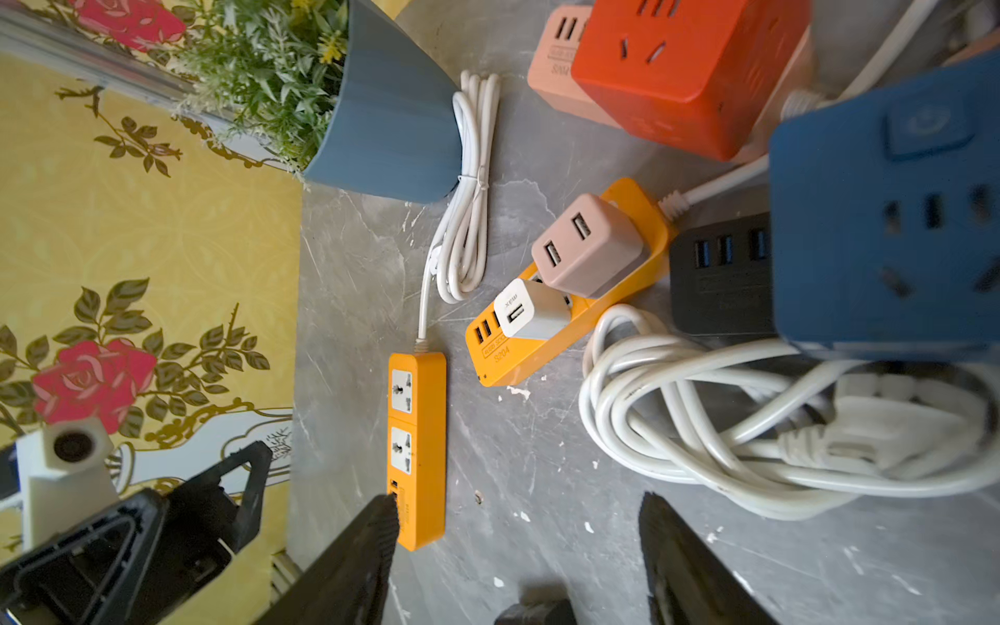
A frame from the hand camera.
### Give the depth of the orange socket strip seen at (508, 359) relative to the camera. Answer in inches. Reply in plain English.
From where the picture was taken, the orange socket strip seen at (508, 359) is about 9.4in away.

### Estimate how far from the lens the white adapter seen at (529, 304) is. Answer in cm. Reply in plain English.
The white adapter seen at (529, 304) is at a depth of 19.2cm.

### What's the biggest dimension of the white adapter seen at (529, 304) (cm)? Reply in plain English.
The estimated length of the white adapter seen at (529, 304) is 4.6cm.

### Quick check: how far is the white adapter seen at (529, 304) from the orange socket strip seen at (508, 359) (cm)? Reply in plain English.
The distance of the white adapter seen at (529, 304) from the orange socket strip seen at (508, 359) is about 5.9cm.

